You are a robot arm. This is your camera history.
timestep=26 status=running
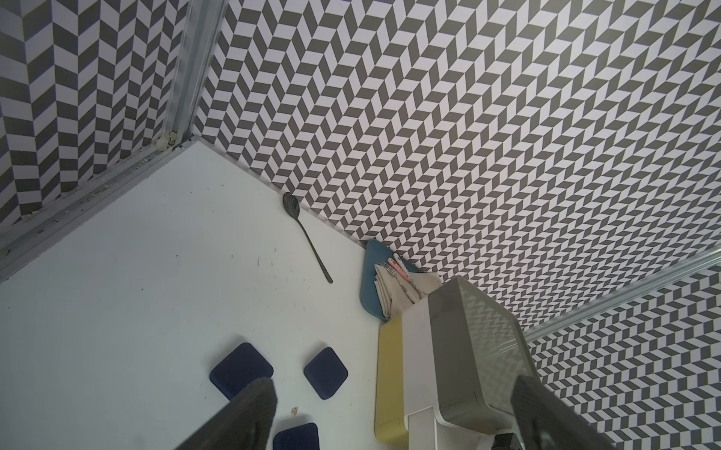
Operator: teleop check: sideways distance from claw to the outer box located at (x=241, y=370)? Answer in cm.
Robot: left by 18.1
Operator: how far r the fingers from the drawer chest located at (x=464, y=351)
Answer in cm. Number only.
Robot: 30.3
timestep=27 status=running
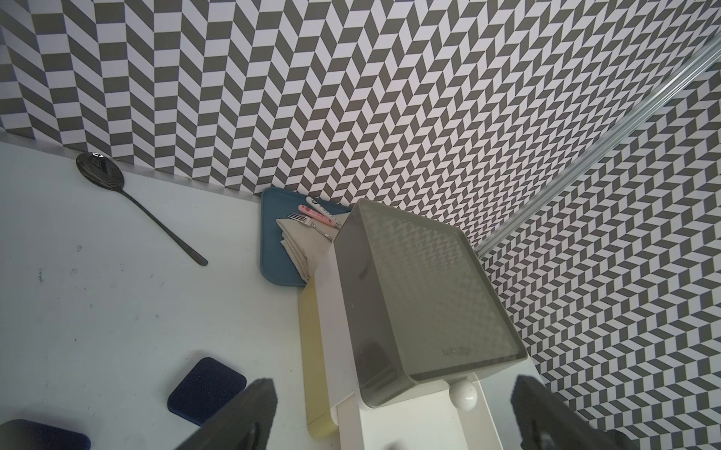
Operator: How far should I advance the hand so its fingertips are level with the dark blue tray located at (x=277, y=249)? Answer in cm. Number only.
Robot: 32.3
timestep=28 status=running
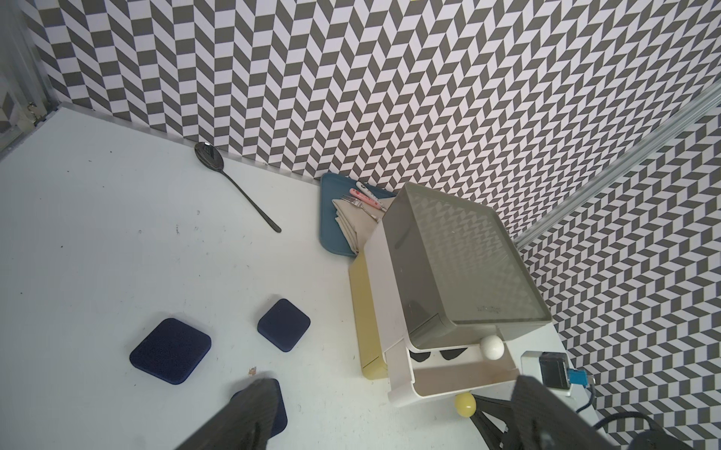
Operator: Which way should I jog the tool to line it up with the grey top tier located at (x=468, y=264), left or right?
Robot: right
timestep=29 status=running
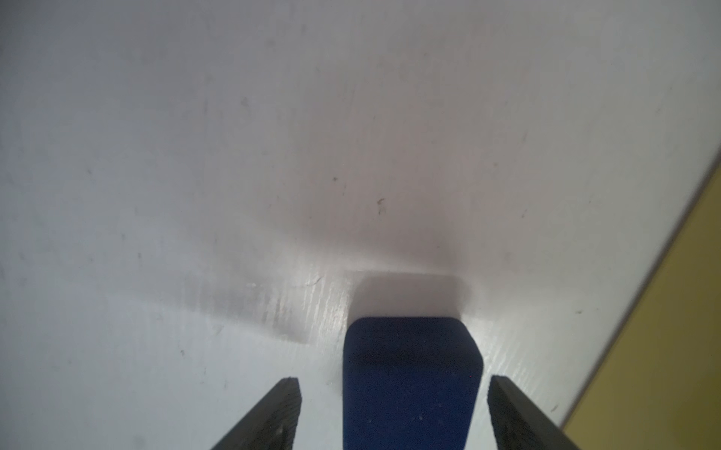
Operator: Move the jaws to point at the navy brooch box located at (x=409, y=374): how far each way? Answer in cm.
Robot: right by 0.9, then up by 1.2
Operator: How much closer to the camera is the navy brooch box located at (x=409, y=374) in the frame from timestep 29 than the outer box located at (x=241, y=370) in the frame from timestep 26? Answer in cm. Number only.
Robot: 24.0
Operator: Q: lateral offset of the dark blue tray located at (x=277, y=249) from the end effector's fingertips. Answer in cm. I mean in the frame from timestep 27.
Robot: left by 18.0
